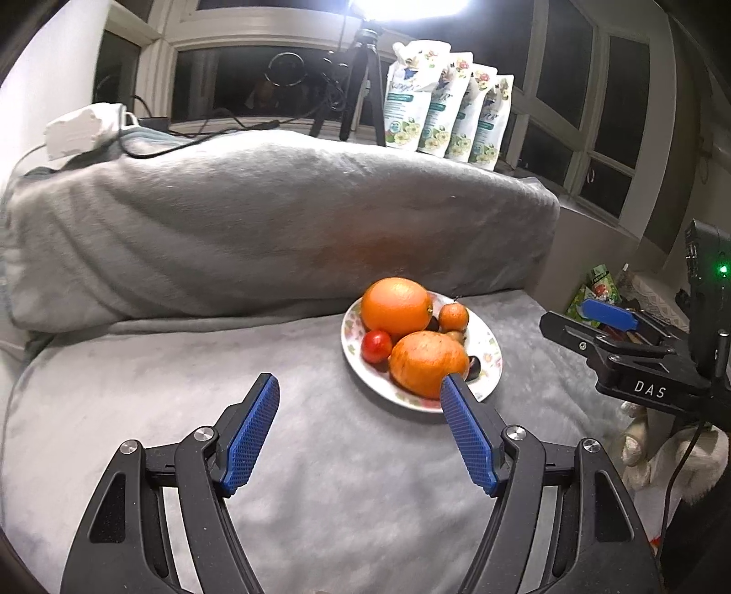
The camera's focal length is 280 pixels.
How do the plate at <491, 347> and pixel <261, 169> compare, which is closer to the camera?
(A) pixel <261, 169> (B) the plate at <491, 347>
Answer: A
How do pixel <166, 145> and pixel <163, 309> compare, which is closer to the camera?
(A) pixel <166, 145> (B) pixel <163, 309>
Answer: A
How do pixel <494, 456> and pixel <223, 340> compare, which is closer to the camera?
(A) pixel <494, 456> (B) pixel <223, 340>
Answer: A
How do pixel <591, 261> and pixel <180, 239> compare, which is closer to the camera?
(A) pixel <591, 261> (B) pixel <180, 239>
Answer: B
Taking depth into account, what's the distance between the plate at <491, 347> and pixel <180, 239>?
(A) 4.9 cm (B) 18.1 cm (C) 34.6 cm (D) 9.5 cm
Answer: C
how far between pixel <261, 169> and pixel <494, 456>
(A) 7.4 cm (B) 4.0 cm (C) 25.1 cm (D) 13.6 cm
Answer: C
